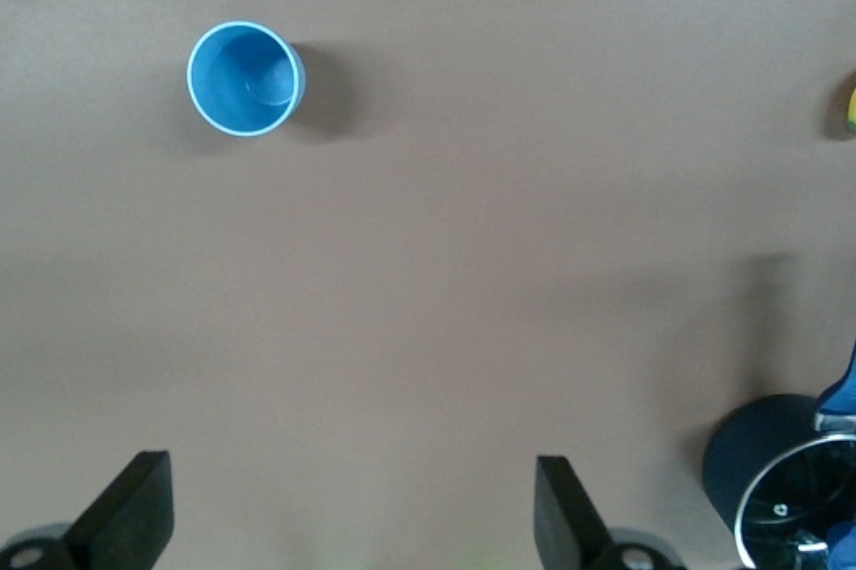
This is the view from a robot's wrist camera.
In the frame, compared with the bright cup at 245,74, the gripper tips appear lower.
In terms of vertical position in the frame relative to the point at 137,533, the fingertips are further up.
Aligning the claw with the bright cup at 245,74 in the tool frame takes 11.9 cm left and 16.3 cm up.
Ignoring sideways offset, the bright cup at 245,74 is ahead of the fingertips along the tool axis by 38.9 cm.
